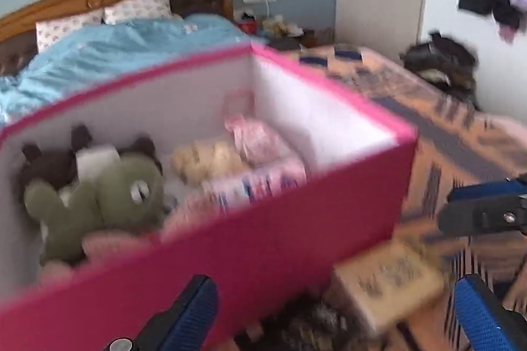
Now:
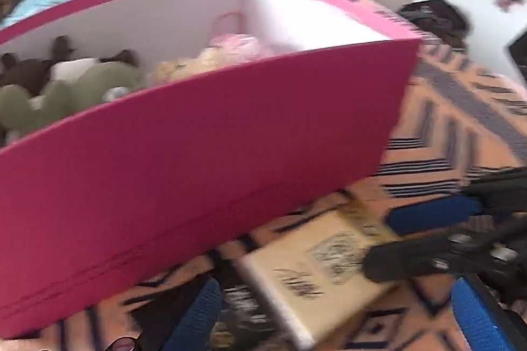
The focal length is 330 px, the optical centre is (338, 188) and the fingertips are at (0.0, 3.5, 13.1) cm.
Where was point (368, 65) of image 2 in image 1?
[373, 176]
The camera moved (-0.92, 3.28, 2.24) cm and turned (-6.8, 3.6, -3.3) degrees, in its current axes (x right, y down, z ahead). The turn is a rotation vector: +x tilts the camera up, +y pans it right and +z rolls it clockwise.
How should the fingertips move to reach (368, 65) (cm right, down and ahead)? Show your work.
In image 1: (373, 176)
Lens distortion: too large to triangulate
Estimated depth: about 16.0 cm
Right of the camera: about 1.6 cm
Down from the camera: about -6.3 cm
From the fingertips = (right, down, depth) - fingertips = (1.6, -6.3, 16.0) - (0.0, 3.5, 13.1) = (1.6, -9.8, 2.9) cm
Would the fingertips close on that exact spot? no
